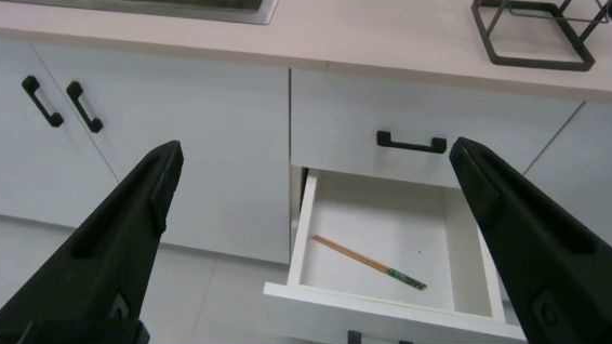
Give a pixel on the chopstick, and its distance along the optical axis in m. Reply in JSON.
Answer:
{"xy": [367, 261], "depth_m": 0.703}

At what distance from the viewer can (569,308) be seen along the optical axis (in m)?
0.076

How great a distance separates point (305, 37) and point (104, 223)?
1.406 ft

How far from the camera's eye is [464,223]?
26.19 inches

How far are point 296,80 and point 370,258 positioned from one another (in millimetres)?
402

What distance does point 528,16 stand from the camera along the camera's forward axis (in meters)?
0.513

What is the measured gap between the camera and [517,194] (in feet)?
0.333

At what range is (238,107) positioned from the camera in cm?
53.7

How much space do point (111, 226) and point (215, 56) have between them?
40.4cm

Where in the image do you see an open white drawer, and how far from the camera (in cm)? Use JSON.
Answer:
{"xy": [304, 228], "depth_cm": 59.2}

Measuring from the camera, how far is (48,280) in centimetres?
7.0

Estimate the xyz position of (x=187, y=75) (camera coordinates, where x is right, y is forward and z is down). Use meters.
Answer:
(-0.171, 0.500, -0.140)

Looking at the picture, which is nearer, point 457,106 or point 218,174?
point 457,106

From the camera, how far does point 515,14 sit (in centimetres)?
51.8

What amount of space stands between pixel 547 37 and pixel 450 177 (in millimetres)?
239

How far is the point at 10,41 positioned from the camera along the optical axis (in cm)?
50.0

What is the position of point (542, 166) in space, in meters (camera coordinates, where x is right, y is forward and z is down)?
(0.363, 0.546, -0.009)

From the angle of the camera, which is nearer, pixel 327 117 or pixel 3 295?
pixel 327 117

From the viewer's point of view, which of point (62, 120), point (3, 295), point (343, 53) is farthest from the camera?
point (3, 295)
